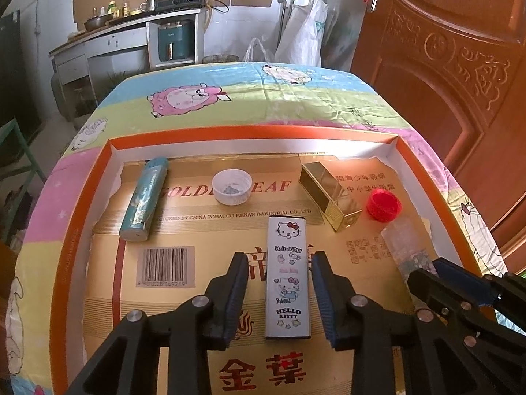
Which direction, left or right, in the image should the red cap at x=384, y=206 be carried to place it onto the teal tube at x=138, y=217?
left
If you numbered the red cap at x=384, y=206 and the teal tube at x=138, y=217 from left to right, which would get number 1: the teal tube at x=138, y=217 or the red cap at x=384, y=206?
the teal tube
